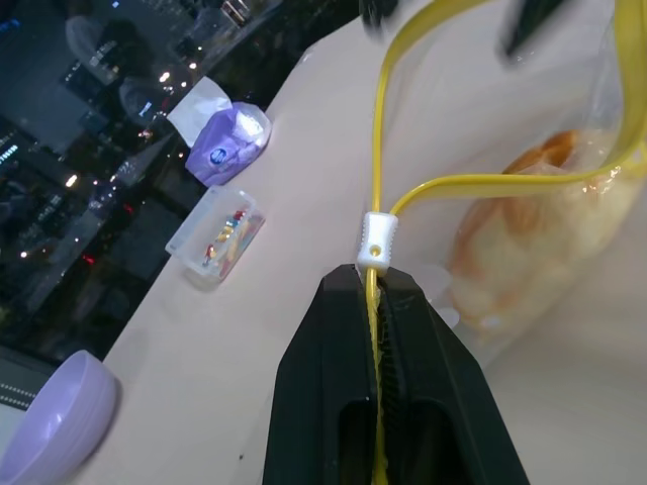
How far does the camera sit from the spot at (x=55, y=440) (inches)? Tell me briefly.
The spot at (x=55, y=440) is at a depth of 13.3 in.

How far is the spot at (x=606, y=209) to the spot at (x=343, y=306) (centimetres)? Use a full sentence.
The actual distance between the spot at (x=606, y=209) and the spot at (x=343, y=306) is close to 12.5 cm.

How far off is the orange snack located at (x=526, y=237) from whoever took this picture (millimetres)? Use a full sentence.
Measured from the camera, the orange snack located at (x=526, y=237) is 154 mm away.

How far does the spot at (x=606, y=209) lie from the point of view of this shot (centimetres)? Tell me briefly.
The spot at (x=606, y=209) is at a depth of 14.4 cm.

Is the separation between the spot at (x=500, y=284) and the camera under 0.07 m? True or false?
False

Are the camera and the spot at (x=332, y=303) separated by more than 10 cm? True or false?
False

